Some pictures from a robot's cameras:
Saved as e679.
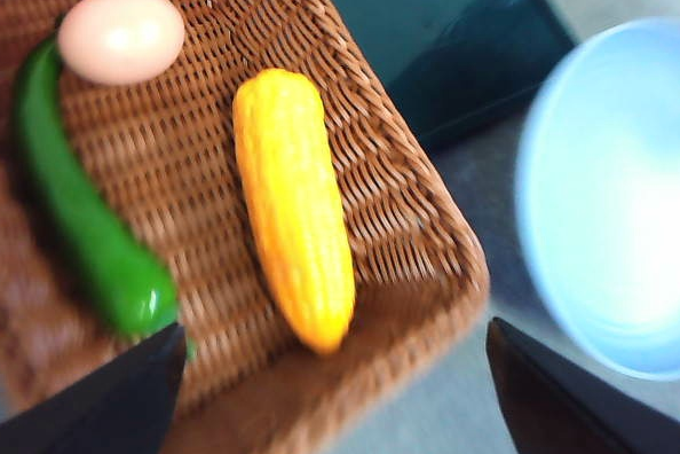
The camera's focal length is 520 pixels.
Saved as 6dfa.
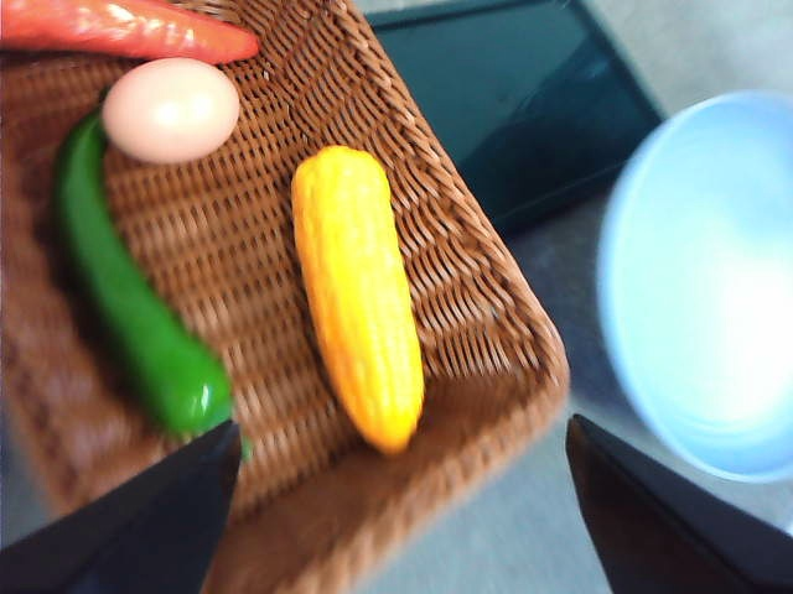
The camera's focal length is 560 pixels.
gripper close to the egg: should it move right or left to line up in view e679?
Left.

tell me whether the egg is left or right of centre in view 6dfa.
Left.

